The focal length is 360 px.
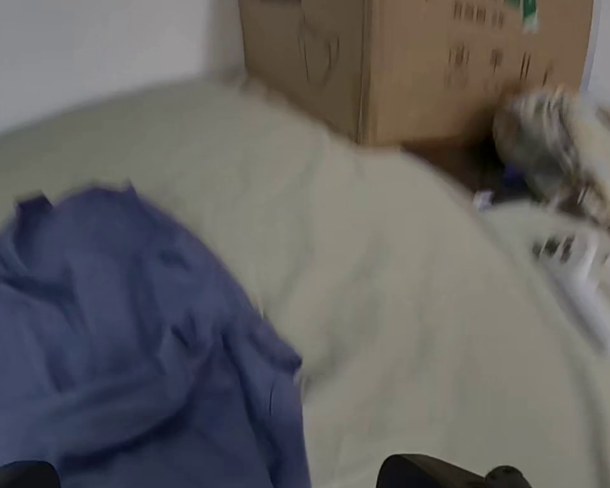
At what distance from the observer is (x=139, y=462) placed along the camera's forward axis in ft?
0.508

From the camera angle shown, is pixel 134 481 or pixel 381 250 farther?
pixel 381 250

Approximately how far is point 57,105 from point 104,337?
2.793 feet

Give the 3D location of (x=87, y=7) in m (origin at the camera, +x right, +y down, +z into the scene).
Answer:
(-0.479, -0.607, 0.657)

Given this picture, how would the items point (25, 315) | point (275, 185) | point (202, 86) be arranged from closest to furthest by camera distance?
point (25, 315), point (275, 185), point (202, 86)

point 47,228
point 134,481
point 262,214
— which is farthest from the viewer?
point 262,214

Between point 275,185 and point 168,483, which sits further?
point 275,185

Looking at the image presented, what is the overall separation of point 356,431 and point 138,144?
0.487m

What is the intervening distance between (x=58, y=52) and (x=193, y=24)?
0.351m

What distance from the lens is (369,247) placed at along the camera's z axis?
31.1cm

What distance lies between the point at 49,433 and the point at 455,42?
60.7cm

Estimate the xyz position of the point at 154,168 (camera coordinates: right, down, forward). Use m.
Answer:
(-0.185, -0.099, 0.423)

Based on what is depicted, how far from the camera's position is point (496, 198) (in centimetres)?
39.6

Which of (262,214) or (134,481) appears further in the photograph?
(262,214)

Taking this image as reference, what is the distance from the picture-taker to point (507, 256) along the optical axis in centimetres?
31.4

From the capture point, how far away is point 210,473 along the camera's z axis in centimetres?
15.7

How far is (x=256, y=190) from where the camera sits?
381mm

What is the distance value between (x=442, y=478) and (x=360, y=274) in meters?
0.216

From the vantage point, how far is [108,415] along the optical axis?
172 millimetres

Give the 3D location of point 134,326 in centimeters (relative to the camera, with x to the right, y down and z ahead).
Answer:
(-11.7, 5.6, 22.4)

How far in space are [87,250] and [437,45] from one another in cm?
48.3

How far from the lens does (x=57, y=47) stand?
673 mm

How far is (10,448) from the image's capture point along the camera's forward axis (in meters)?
0.145
